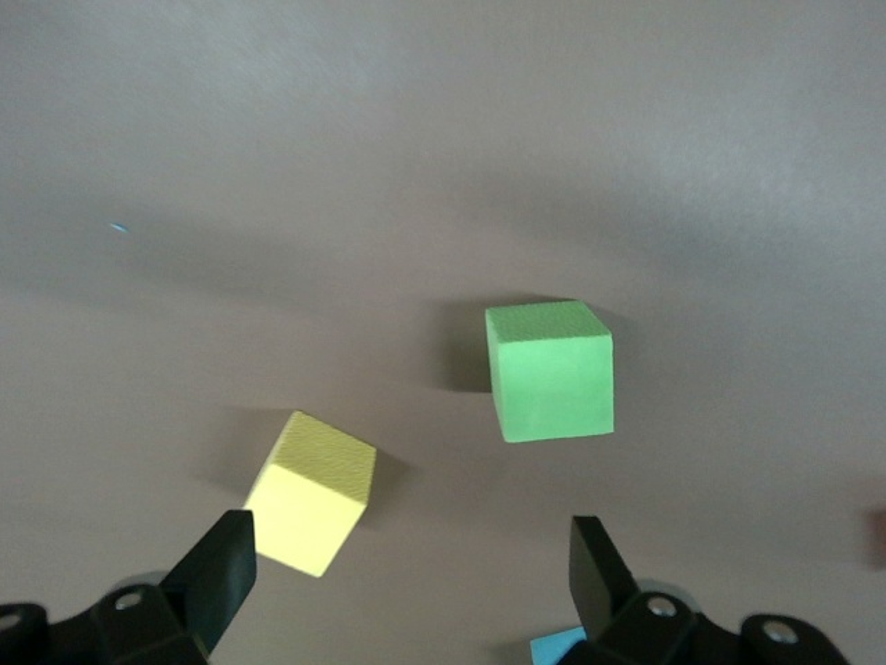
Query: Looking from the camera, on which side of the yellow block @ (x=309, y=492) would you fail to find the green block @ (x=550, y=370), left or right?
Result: left
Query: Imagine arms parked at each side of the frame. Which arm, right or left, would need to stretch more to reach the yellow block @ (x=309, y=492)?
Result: right
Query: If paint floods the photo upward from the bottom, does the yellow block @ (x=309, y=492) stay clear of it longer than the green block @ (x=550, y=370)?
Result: no
